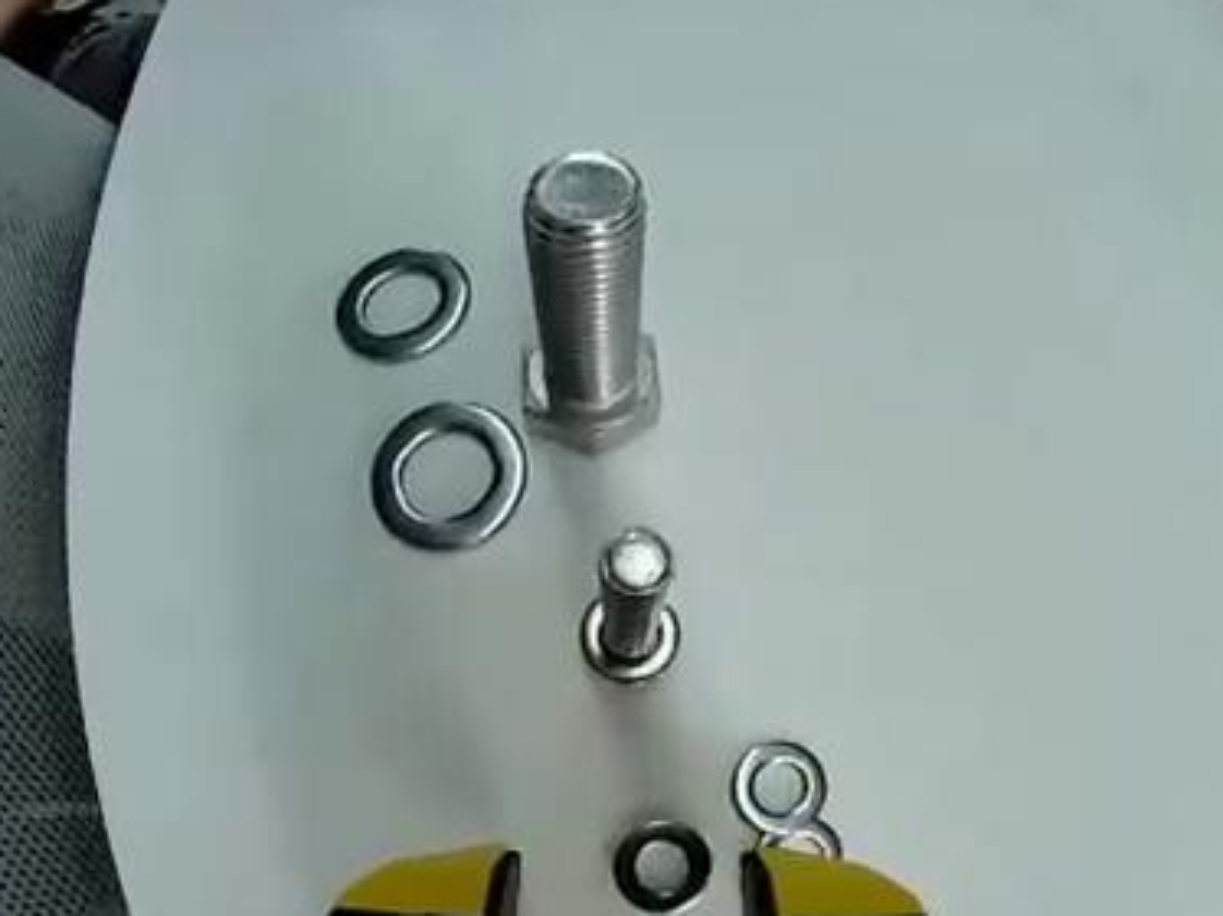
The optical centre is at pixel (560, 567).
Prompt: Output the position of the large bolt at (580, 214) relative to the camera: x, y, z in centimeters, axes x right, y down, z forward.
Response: (-0.3, -5.1, 9.4)

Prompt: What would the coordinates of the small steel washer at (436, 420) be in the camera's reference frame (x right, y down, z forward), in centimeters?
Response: (-3.9, -3.2, 16.0)

